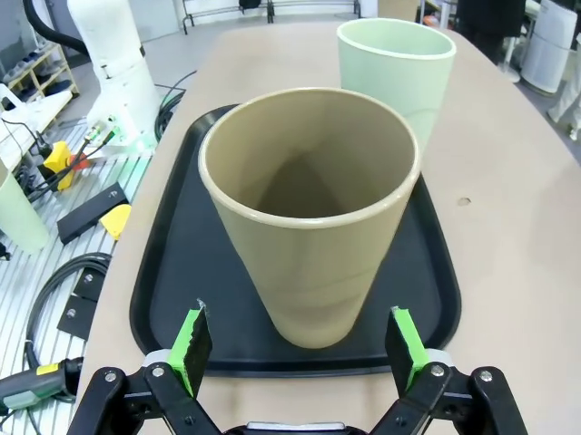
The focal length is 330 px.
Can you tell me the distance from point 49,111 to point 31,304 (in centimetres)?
60.8

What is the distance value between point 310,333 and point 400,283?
0.100m

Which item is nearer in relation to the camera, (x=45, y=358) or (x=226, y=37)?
(x=45, y=358)

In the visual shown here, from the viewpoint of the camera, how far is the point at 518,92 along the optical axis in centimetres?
45.9

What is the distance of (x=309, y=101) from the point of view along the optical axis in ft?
0.497

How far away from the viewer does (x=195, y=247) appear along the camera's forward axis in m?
0.291

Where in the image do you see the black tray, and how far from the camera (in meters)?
(182, 273), 0.274 meters

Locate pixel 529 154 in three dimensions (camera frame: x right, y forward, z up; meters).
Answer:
(0.317, 0.353, 0.097)

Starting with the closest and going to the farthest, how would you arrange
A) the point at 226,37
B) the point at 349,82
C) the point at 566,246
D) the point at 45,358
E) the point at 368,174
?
the point at 368,174 → the point at 349,82 → the point at 566,246 → the point at 45,358 → the point at 226,37

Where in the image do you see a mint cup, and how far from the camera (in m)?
[397,73], 0.183 m

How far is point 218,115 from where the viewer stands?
1.362 ft

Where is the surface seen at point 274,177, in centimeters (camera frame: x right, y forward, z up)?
(-1.0, 18.2, 2.7)

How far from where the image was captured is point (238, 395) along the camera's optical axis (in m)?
0.210

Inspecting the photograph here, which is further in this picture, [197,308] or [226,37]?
[226,37]

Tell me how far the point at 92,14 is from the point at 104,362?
1.791 feet

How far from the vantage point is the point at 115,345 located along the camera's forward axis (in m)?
0.234

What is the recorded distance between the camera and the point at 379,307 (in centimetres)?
24.3

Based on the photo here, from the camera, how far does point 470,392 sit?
8.2 cm

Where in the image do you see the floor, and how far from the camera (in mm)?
(247, 33), 665 mm

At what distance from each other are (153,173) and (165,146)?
0.053 meters
